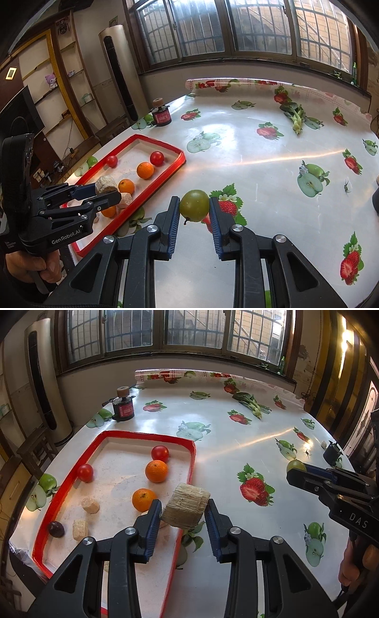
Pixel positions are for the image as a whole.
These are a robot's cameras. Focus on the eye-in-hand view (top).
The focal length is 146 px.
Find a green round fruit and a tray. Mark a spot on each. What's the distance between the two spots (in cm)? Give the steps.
Green round fruit: at (194, 205), depth ≈ 11.4 cm
Tray: at (166, 176), depth ≈ 27.6 cm
Gap in the image plane ≈ 5.3 cm
Depth gap = 27.6 - 11.4 = 16.2 cm
Distance = sqrt(gap in the image plane^2 + depth gap^2) = sqrt(5.3^2 + 16.2^2) = 17.0 cm
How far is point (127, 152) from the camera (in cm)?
39.7
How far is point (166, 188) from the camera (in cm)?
27.6
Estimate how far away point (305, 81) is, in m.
0.78
